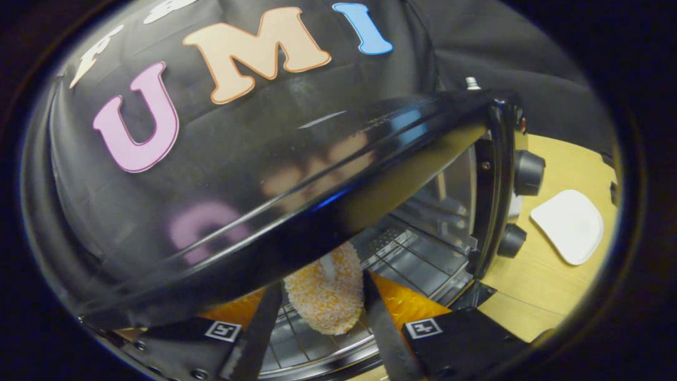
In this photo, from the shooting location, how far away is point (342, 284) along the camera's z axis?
0.103m

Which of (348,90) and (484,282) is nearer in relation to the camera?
(484,282)

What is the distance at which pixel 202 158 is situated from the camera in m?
0.424

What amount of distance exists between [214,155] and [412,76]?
2.358ft

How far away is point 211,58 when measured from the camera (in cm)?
33.4

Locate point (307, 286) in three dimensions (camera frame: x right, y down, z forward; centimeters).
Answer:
(-1.7, 6.3, 10.4)

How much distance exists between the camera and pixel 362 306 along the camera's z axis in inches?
4.07

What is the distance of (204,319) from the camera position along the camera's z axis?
0.055 meters

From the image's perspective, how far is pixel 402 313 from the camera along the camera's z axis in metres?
0.076

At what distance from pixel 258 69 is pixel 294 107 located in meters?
0.161

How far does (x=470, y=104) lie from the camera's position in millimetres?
69

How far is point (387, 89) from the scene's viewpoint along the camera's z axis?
58.0cm

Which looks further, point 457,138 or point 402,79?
point 402,79

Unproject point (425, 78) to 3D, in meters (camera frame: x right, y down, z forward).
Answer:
(0.351, -0.506, 0.637)

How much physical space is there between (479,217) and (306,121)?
0.491m

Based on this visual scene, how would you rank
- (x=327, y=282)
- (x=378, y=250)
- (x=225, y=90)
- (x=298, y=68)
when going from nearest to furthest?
(x=327, y=282) → (x=378, y=250) → (x=225, y=90) → (x=298, y=68)

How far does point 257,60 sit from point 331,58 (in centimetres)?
20.9
